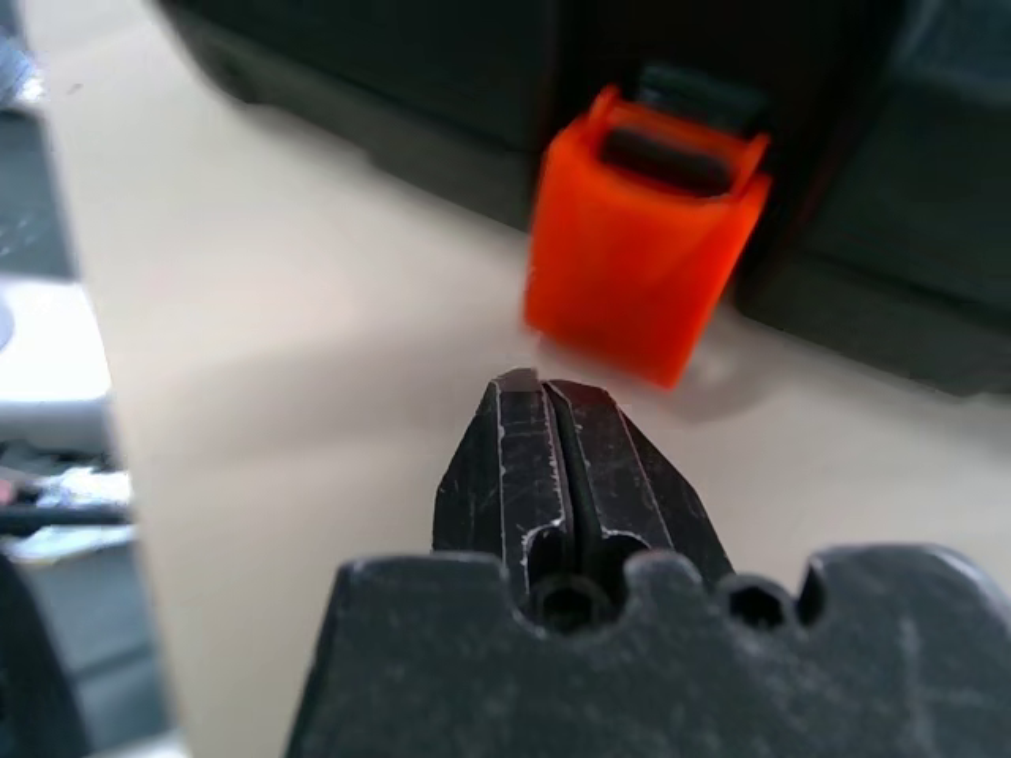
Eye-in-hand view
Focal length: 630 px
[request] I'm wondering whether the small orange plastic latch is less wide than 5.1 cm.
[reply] Yes.
